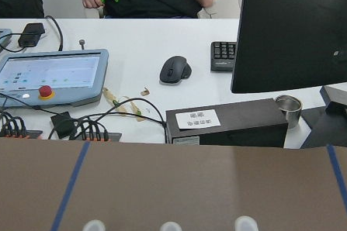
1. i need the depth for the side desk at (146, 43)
108.0 cm
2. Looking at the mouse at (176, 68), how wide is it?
8.1 cm
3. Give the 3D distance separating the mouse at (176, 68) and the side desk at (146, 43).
20.7 cm
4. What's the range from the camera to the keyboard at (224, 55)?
97.5 cm
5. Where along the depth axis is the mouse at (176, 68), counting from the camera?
91.2 cm
